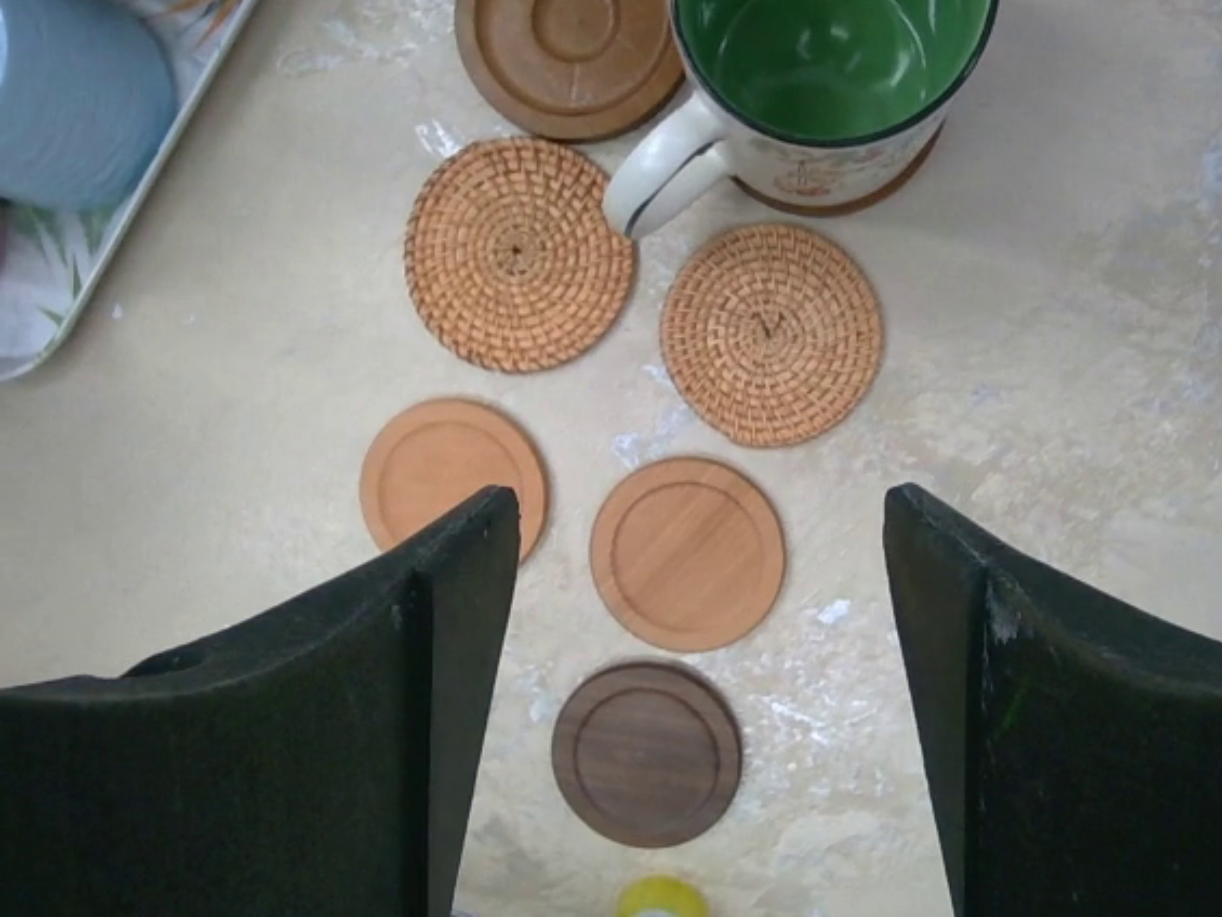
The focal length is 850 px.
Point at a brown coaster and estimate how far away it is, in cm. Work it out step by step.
Pixel: (515, 267)
Opposite edges: (473, 145), (558, 365)
Span in the image = √((558 - 473)² + (365 - 145)²) = 236 px
Physical span ≈ 10.8 cm
Distance = focal length × physical span / span in the image = 850 × 10.8 / 236 = 38.9 cm
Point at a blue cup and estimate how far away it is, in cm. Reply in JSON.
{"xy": [89, 100], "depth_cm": 34.9}
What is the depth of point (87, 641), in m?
0.423
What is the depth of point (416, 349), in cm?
40.0
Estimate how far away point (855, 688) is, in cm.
39.3
